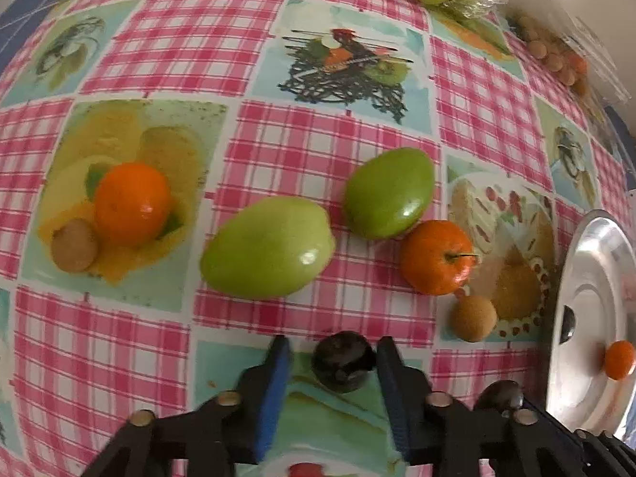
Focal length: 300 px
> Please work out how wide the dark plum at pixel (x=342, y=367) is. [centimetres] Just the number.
2.7
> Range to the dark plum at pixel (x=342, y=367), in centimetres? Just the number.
11.4
